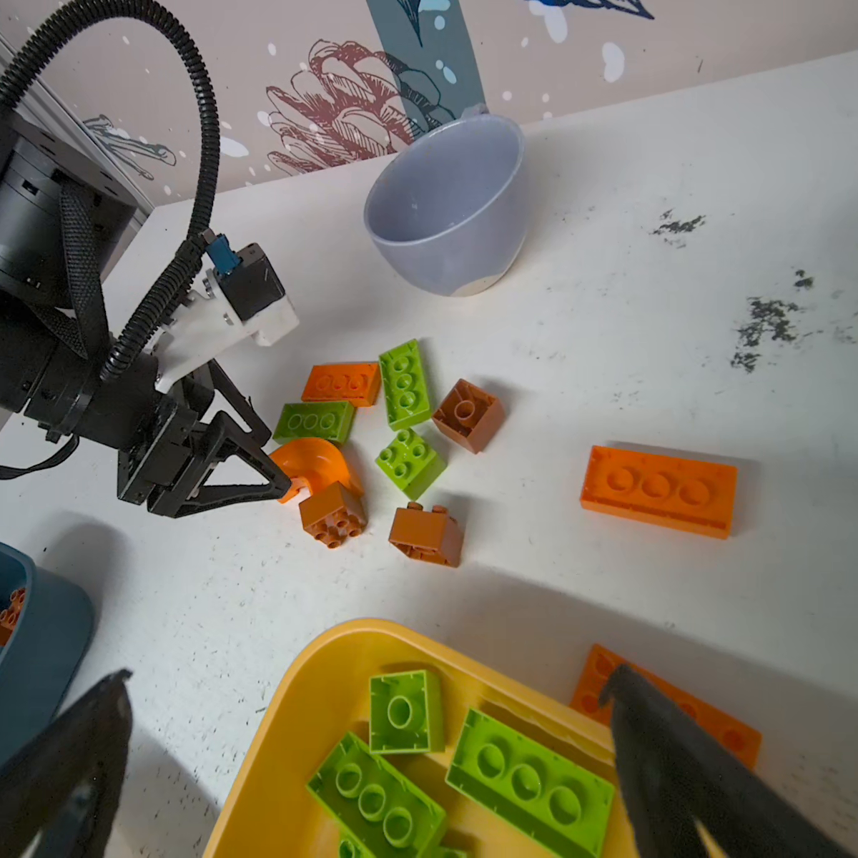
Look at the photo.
Q1. is the robot hand on the right or left of the small brown lego at column 428, row 538 in this shot?
A1. left

Q2. which way to slide the green brick at column 548, row 796 so it lines up with the gripper, left or right in the photo?
A2. left

Q3. What horizontal direction, left or right, takes the green square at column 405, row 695 to the green brick at column 548, row 796 in this picture?
A3. right

Q4. Moving forward 0.2 meters, would the gripper's fingertips go farther than the small brown lego at column 428, row 538? Answer yes or no.
A4. yes

Q5. If the gripper moves 0.066 meters straight forward, do its fingertips overshoot the position level with the green brick at column 548, row 796? Answer yes or no.
A5. yes

